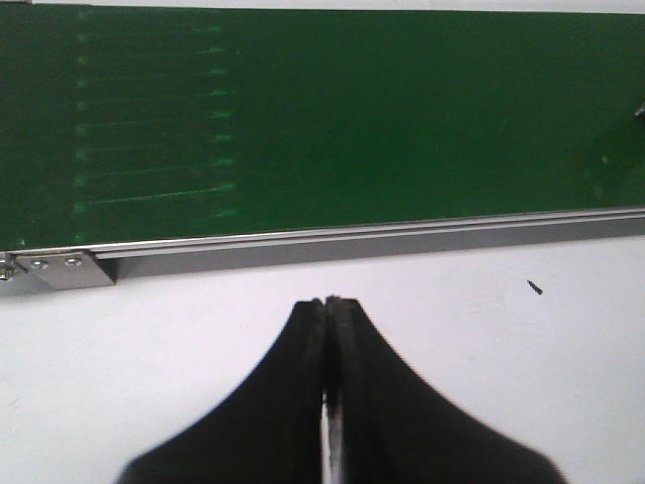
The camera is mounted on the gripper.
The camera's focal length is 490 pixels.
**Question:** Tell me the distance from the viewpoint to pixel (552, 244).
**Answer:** about 37.0 cm

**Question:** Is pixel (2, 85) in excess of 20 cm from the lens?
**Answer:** yes

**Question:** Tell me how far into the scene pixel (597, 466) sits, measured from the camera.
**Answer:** about 31.8 cm

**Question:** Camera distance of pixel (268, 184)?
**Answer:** about 27.3 cm

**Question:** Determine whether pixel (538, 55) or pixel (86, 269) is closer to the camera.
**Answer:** pixel (86, 269)

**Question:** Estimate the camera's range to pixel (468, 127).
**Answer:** about 30.8 cm

